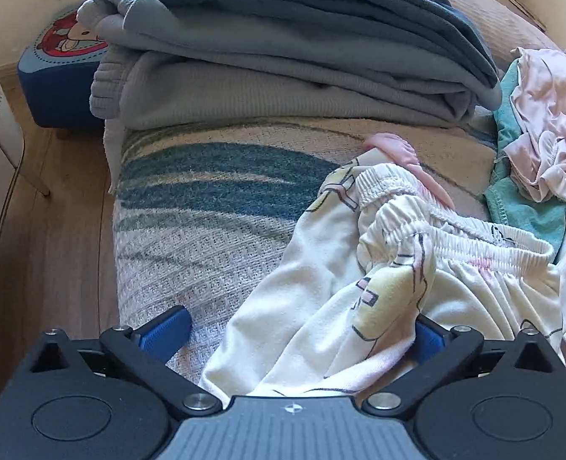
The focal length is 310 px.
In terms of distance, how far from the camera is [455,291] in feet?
0.391

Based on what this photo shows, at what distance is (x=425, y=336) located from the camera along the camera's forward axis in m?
0.100

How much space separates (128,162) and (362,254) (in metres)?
0.158

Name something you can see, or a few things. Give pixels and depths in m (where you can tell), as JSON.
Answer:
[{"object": "blue stool", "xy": [57, 76], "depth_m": 0.373}, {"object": "crumpled white garment", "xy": [327, 316]}]

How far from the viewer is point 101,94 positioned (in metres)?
0.170

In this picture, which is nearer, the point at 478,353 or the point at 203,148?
the point at 478,353

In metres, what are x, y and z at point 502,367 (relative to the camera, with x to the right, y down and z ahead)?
(0.059, 0.037, 0.064)

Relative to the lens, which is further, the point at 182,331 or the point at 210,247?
the point at 210,247

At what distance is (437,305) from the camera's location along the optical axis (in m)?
0.121

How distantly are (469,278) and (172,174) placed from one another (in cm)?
16.1

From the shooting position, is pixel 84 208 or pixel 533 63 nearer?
pixel 533 63

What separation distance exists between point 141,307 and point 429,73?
0.245 m

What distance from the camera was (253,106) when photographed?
0.176 m

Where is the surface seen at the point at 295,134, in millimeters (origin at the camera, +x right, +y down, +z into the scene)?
(7, -55, 177)

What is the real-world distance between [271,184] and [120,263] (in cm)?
10.4

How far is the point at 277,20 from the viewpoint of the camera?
15.8 cm

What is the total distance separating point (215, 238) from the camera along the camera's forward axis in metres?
0.153

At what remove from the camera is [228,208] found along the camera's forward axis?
15.8 centimetres
